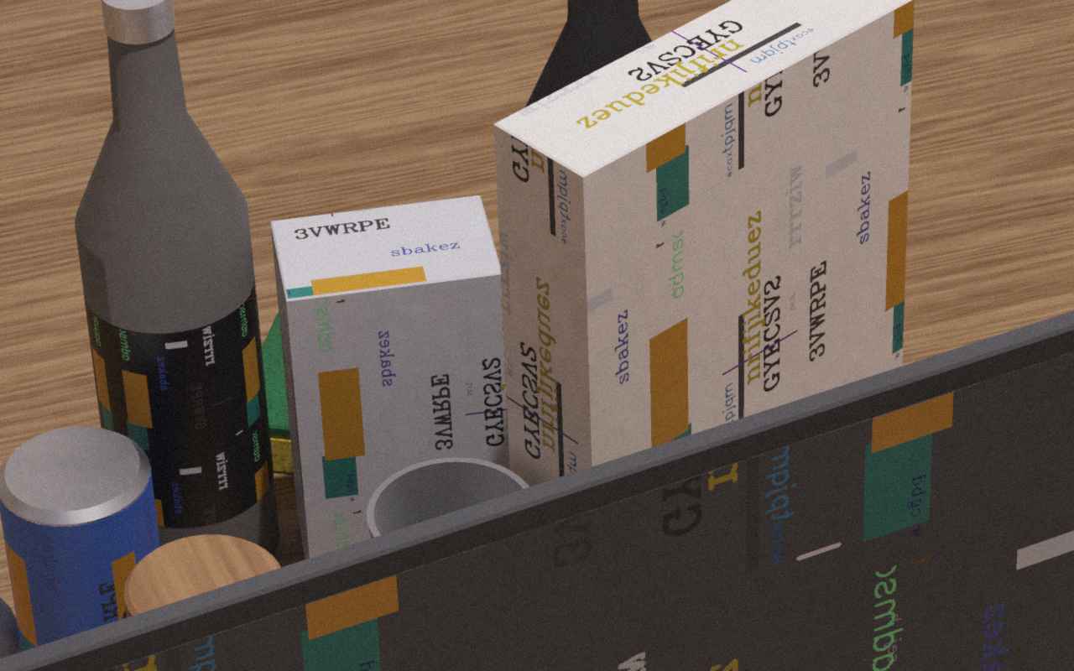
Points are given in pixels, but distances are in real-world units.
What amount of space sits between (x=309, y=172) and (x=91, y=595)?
17.53 inches

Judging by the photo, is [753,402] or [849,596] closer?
[849,596]

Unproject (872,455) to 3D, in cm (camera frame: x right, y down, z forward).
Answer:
(9.7, 3.5, 107.7)

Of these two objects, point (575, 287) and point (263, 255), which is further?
point (263, 255)

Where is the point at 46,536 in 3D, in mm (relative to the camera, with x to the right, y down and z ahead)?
(-207, 85, 1568)

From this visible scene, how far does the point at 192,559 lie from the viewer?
1.53 metres

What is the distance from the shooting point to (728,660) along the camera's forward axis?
1.10 metres

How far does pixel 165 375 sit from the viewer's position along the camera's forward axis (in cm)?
162.8

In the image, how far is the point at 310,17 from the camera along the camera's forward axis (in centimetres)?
210.5

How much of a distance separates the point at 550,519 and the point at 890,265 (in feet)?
2.08

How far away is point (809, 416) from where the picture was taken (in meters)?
1.06

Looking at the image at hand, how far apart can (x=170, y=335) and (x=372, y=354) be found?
0.09 meters

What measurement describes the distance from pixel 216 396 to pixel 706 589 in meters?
0.60

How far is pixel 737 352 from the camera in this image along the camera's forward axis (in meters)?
1.59

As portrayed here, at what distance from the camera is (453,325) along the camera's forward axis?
63.63 inches

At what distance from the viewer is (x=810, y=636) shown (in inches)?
43.60

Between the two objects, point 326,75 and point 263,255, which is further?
point 326,75
